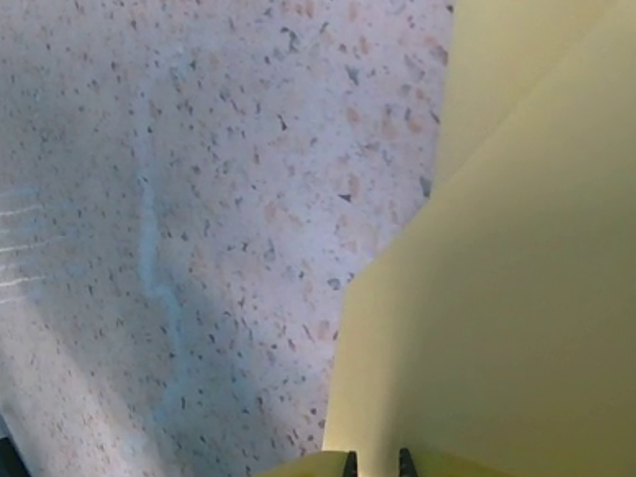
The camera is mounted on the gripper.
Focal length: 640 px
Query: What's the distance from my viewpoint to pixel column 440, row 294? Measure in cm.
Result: approx. 8.4 cm
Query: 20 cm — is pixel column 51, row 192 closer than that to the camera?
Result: no
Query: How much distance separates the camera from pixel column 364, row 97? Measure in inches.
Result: approx. 4.0 in
